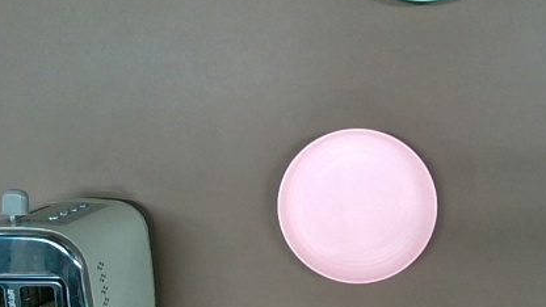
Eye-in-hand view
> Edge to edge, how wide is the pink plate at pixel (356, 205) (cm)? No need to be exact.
20 cm
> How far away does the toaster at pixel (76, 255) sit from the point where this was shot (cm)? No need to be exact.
50 cm
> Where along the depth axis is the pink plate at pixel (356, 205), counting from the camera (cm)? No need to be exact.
65 cm
